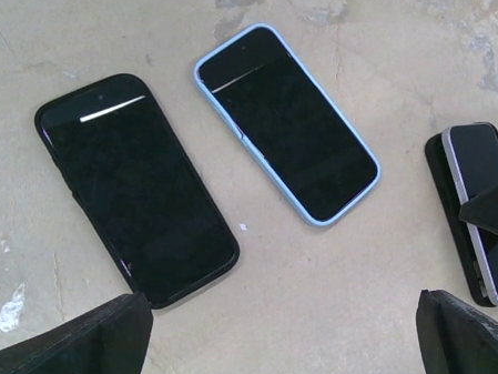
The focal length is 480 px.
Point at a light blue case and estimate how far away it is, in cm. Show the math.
Pixel: (287, 123)
Edges: (224, 43), (354, 206)
Size in pixels = √((354 − 224)² + (206 − 43)²) = 208 px
Actual size ≈ 15.3 cm
Depth = focal length × actual size ÷ size in pixels = 480 × 15.3 ÷ 208 = 35.3 cm
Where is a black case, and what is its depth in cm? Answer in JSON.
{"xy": [135, 188], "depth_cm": 31.2}
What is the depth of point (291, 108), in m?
0.356
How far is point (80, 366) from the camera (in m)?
0.102
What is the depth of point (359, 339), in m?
0.361
